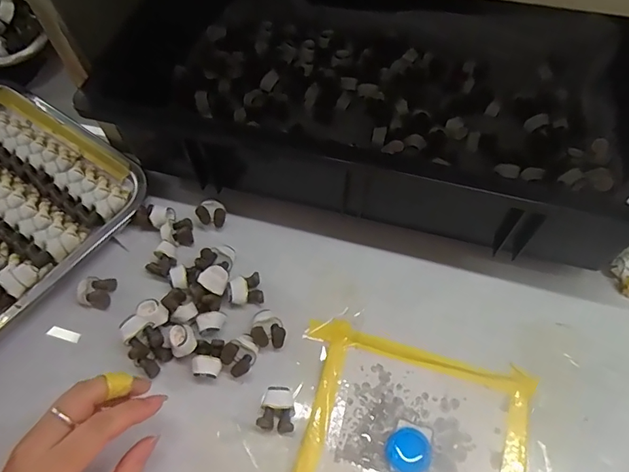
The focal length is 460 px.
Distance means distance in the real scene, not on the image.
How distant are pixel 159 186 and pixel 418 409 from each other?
29.1 centimetres

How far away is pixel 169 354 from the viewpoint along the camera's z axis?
343 millimetres

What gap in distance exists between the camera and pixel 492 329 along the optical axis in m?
0.360

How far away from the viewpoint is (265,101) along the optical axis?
445 mm

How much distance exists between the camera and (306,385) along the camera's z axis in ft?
1.115

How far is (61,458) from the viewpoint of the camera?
0.248 m

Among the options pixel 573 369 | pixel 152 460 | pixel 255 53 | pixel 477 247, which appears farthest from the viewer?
pixel 255 53

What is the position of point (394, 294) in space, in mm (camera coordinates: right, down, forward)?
(66, 48, 374)

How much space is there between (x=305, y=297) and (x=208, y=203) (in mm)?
122

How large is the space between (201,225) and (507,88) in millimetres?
329

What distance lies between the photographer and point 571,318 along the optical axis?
0.362 metres

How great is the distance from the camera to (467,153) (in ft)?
1.359

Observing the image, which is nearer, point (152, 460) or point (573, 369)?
point (152, 460)

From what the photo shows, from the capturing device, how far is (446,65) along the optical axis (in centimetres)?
46.7

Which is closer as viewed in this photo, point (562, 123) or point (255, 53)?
point (562, 123)

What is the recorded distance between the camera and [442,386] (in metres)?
0.337

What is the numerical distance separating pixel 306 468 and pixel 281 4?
18.75 inches

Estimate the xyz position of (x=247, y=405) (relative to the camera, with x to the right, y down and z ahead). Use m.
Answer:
(-0.048, 0.123, 0.329)

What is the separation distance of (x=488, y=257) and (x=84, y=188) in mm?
360

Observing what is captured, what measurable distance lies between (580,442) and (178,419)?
284 mm

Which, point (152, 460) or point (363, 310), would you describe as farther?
point (363, 310)

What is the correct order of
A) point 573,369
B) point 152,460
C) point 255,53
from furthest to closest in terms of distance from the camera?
point 255,53
point 573,369
point 152,460

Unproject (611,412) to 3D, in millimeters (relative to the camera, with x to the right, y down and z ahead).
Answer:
(215, 128, 330)
